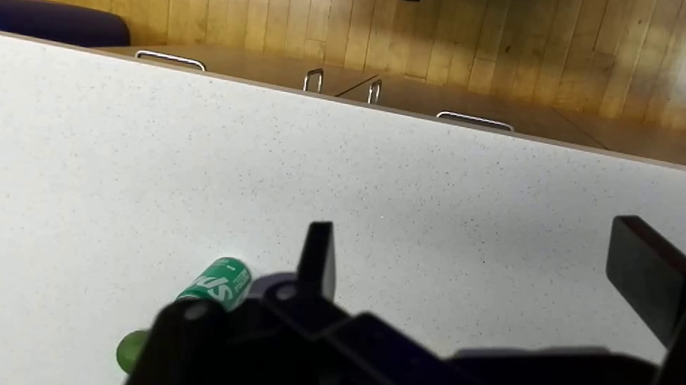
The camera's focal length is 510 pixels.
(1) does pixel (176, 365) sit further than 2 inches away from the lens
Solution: Yes.
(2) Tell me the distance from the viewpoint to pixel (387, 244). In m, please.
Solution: Approximately 0.619 metres.
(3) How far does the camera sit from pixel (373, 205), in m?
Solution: About 0.608 metres.
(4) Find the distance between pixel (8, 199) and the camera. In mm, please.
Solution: Approximately 712 millimetres.
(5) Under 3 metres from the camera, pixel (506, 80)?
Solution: Yes.
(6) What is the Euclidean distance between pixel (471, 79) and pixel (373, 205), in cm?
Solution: Around 86.3 centimetres.
